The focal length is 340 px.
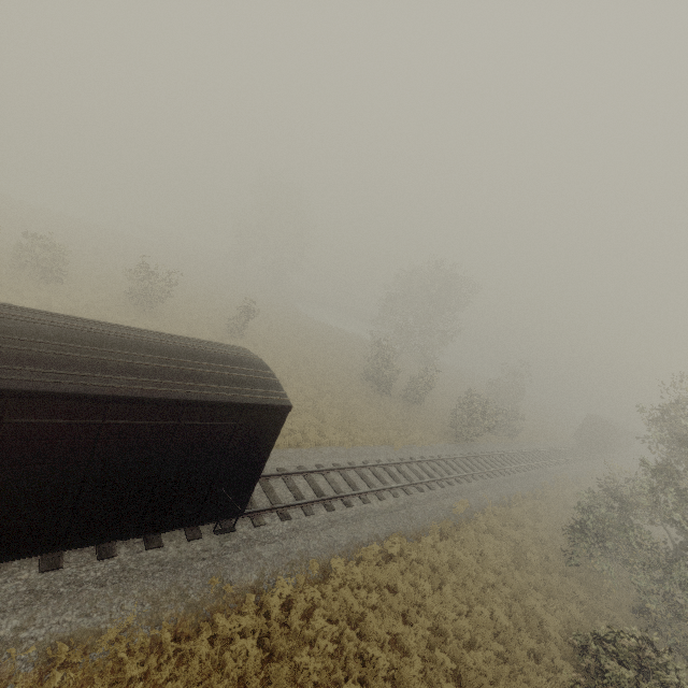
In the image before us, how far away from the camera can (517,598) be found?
13984 millimetres

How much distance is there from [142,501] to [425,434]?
21.7m

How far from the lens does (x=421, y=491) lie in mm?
17359

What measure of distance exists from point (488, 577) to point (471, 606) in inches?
79.1

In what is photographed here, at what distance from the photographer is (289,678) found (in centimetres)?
801

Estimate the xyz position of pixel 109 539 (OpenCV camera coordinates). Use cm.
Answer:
(-507, 421, 743)

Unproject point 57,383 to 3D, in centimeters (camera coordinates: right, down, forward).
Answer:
(-476, 65, 572)

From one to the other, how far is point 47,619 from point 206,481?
3683 mm

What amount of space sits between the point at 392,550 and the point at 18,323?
42.3 feet

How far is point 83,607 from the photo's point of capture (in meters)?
7.27

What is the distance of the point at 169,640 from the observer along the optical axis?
7.63 m

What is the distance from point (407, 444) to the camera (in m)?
22.7

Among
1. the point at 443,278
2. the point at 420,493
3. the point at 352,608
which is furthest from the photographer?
the point at 443,278

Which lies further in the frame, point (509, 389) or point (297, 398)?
point (509, 389)

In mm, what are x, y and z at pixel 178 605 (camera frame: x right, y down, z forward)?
(-3909, 6200, 8148)

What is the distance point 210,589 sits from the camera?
345 inches

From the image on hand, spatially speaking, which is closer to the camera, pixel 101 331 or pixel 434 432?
pixel 101 331

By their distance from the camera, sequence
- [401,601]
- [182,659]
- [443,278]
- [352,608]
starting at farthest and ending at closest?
[443,278] > [401,601] > [352,608] > [182,659]

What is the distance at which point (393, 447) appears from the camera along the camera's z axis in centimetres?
2127

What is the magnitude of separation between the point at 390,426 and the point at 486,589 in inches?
462

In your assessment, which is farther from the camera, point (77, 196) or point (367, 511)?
point (77, 196)
